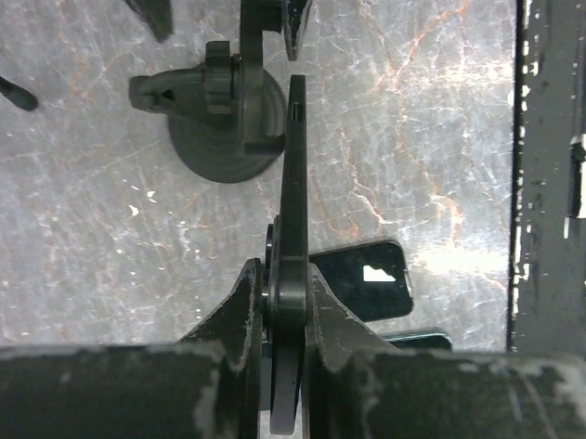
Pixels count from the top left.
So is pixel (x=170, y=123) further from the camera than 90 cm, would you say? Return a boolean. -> false
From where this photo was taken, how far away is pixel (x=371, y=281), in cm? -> 36.5 cm
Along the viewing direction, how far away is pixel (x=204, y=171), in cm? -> 37.6 cm
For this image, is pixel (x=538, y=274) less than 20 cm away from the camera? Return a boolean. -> false
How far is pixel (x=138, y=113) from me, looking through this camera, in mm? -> 386 mm
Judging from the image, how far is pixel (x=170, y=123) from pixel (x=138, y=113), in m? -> 0.035 m
